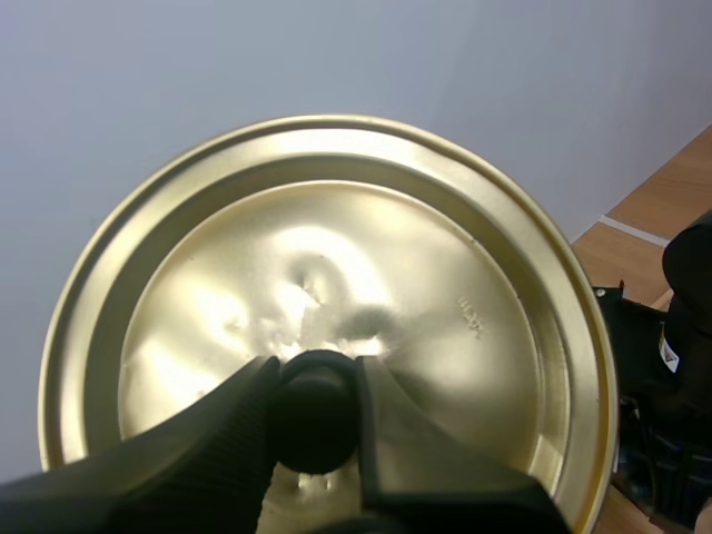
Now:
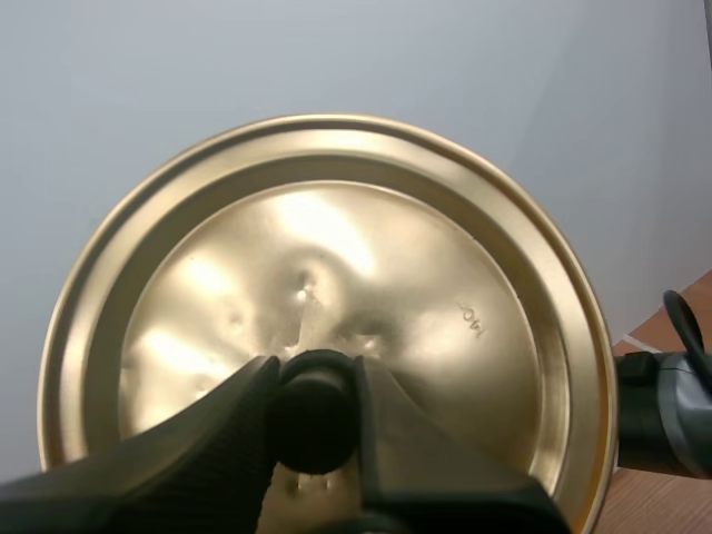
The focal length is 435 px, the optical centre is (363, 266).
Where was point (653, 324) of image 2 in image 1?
[632, 204]
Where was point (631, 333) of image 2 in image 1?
[608, 213]
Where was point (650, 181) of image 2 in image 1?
[648, 24]
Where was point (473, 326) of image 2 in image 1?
moved
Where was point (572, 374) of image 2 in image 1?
moved
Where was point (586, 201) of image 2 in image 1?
[574, 50]
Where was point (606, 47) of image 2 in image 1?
out of view
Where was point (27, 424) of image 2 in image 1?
out of view
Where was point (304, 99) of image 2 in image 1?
out of view
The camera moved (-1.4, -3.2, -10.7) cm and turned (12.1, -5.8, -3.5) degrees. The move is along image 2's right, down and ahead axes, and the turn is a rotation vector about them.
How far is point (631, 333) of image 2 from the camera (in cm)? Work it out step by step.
In image 1: (608, 213)
Lens distortion: small
With the camera's turn undone = (608, 213) rotated by (-12.1, 5.8, 3.5) degrees = (670, 322)
Parallax in x = 670 - 631 = 39 px
Pixels from centre = 670 - 363 = 307 px
Depth = (focal length * move right - pixels from centre * move ahead) / parallax = (435 * (-1.4) - 307 * (-10.7)) / 39 = (-609 - (-3284.9)) / 39 = 2675.9 / 39 = 68.6 cm
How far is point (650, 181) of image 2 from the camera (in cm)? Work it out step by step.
In image 1: (648, 24)
Lens distortion: small
With the camera's turn undone = (648, 24) rotated by (-12.1, 5.8, 3.5) degrees = (698, 139)
Parallax in x = 698 - 650 = 48 px
Pixels from centre = 698 - 363 = 335 px
Depth = (focal length * move right - pixels from centre * move ahead) / parallax = (435 * (-1.4) - 335 * (-10.7)) / 48 = (-609 - (-3584.5)) / 48 = 2975.5 / 48 = 62.0 cm
